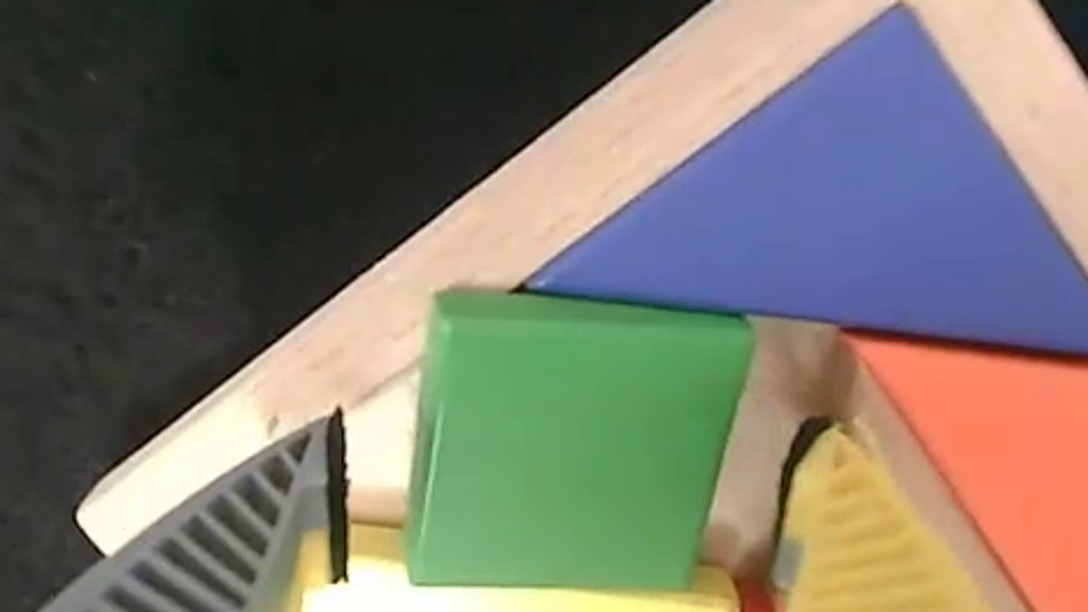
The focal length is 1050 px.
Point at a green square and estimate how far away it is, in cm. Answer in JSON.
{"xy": [577, 445], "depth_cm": 12.0}
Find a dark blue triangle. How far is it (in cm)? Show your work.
Position in the image: (845, 212)
Edges: (828, 319), (862, 28)
Apparent size = sqrt((862 - 828)^2 + (319 - 28)^2) = 293 px
Actual size ≈ 3.2 cm
Distance = focal length * actual size / apparent size = 1050 * 3.2 / 293 = 11.5 cm
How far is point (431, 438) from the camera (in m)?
0.121
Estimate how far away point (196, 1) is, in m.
0.114
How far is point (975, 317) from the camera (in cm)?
12.1
